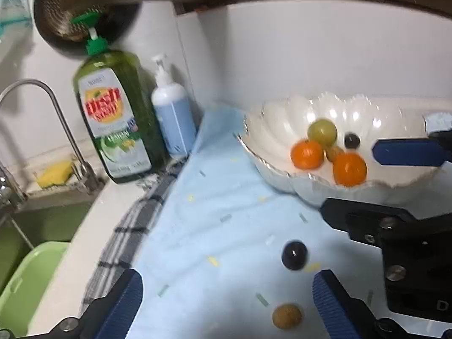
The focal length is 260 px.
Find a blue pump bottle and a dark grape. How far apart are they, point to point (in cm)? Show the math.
Blue pump bottle: at (173, 119), depth ~ 39.7 cm
Dark grape: at (293, 255), depth ~ 22.9 cm
Gap across the image ~ 23.4 cm
Depth gap = 39.7 - 22.9 = 16.8 cm
Straight-line distance = sqrt(gap across the image**2 + depth gap**2) = sqrt(23.4**2 + 16.8**2) = 28.8 cm
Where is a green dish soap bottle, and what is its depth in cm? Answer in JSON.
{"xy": [116, 119], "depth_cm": 35.5}
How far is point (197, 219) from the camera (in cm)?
31.2
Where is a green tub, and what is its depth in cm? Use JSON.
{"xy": [27, 292], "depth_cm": 46.1}
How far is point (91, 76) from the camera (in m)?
0.308
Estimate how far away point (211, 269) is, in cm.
25.1
